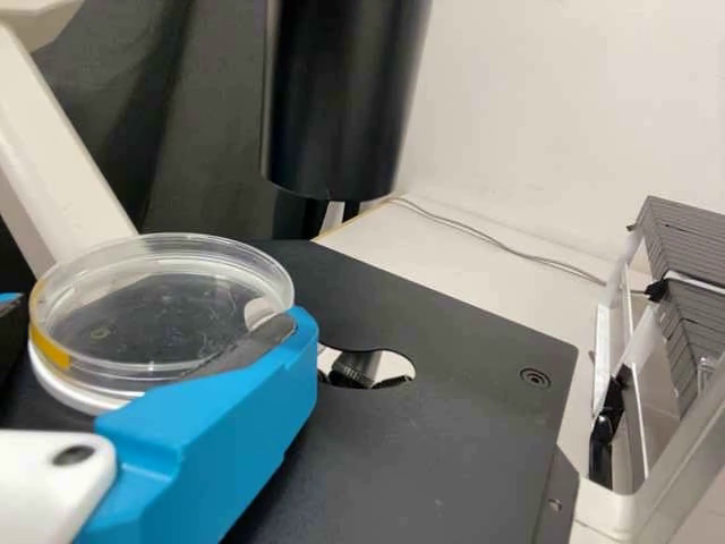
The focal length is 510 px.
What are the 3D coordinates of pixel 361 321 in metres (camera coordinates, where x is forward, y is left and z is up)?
(0.242, 0.000, -0.024)

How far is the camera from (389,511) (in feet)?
0.506

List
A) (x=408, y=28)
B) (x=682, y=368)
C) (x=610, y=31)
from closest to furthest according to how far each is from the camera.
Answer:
(x=408, y=28) < (x=682, y=368) < (x=610, y=31)

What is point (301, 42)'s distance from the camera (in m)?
0.141

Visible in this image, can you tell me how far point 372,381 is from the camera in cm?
21.0

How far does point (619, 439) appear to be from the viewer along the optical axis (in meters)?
0.384

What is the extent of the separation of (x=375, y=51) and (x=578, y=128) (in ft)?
2.330

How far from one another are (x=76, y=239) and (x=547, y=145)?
72.0 centimetres

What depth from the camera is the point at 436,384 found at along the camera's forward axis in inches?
8.17

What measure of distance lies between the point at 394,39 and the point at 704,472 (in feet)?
0.460

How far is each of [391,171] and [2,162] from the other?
0.588ft

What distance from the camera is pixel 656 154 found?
2.368 feet

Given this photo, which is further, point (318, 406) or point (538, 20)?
point (538, 20)

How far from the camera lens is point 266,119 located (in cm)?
15.8

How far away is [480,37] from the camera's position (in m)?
0.786

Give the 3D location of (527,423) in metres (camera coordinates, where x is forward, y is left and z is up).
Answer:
(0.195, -0.063, -0.058)

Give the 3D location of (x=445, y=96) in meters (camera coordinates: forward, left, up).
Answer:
(0.847, -0.138, 0.288)

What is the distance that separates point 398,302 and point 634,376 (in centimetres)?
21.9

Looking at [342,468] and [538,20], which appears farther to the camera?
[538,20]

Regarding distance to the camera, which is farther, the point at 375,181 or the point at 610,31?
the point at 610,31

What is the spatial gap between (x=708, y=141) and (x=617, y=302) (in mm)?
327

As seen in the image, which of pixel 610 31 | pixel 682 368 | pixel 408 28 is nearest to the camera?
pixel 408 28

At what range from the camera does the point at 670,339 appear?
0.320 m
